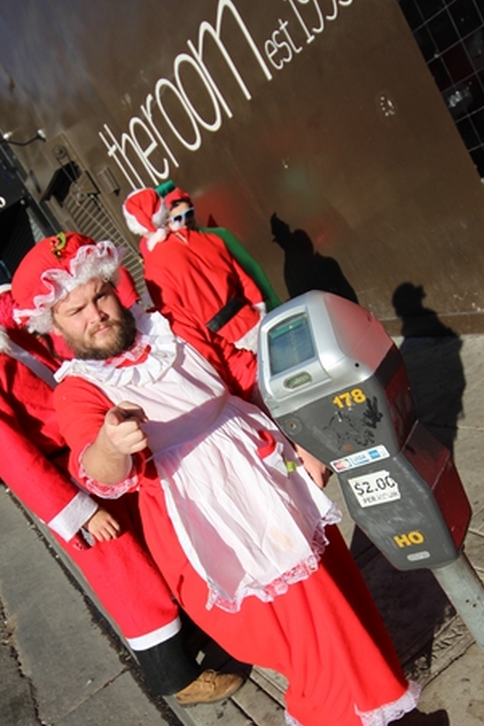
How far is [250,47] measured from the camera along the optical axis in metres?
6.05

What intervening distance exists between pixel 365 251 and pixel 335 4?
1.71m

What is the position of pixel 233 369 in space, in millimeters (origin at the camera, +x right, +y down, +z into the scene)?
(-30, 28, 2698)

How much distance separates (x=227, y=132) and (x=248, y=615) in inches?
211

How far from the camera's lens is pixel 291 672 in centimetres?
234

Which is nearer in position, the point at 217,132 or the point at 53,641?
the point at 53,641

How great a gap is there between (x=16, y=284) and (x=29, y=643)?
11.0 feet

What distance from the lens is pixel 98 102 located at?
876cm

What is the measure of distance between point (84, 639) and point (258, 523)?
301 centimetres

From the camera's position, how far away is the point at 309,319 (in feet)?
4.64

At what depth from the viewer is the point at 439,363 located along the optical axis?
5546mm

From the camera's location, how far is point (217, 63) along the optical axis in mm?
6493

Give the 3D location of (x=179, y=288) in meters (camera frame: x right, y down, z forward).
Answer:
(-0.33, -0.37, 4.06)

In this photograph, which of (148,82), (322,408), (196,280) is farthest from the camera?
(148,82)

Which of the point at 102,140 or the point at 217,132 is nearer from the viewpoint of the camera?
the point at 217,132

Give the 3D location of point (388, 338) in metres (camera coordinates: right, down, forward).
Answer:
(0.28, -0.04, 1.53)

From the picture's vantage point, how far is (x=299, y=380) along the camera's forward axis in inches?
53.4

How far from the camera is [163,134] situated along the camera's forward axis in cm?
794

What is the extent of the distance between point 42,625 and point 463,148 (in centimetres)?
410

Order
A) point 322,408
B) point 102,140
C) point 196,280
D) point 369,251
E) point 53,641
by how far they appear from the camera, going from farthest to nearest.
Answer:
point 102,140 > point 369,251 > point 53,641 > point 196,280 > point 322,408

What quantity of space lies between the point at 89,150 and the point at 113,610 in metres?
7.44

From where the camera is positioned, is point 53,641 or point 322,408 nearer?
point 322,408

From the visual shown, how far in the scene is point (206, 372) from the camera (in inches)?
96.9
